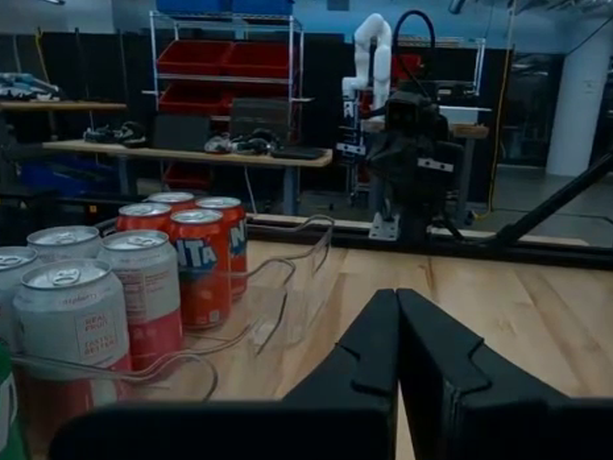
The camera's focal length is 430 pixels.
Compare the depth of pixel 117,374 and pixel 148,17; which is closer to the camera? Answer: Pixel 117,374.
What depth does the camera see pixel 154,107 at? Answer: About 4.20 metres.
At what distance from the camera does pixel 556,20 appear? Answer: About 4.15 metres.
Give the 3D distance separating pixel 568,150 and pixel 148,17. Answer: About 4.45 metres.
does pixel 522,344 sit closer to the lens than pixel 104,90 does Answer: Yes.
What's the depth to pixel 568,150? Answer: About 4.34 metres.
